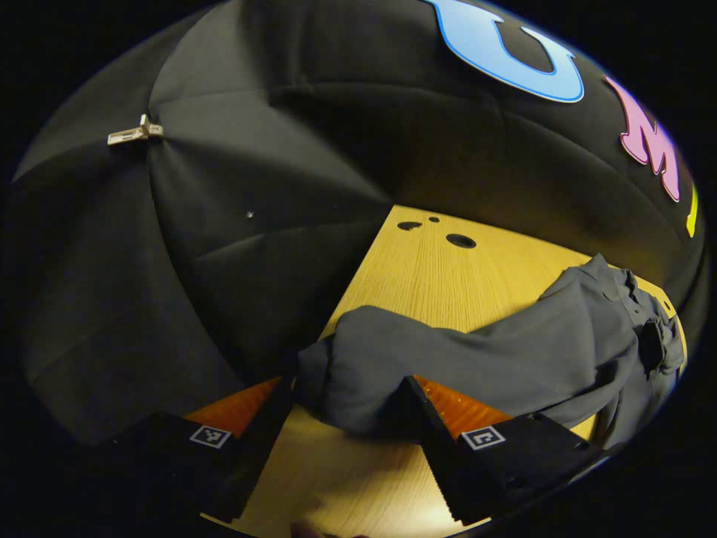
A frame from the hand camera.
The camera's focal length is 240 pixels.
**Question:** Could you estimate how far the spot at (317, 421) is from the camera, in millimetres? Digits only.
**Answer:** 130

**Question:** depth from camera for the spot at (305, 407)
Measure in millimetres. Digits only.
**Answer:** 140

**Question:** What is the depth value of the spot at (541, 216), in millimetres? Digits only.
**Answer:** 393

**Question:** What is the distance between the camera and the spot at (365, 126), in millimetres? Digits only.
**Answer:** 358

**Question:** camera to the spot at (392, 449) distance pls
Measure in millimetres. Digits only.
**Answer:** 113

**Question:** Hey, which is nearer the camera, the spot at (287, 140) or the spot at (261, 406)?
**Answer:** spot at (261, 406)

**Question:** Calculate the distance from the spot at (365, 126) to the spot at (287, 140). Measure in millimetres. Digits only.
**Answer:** 143

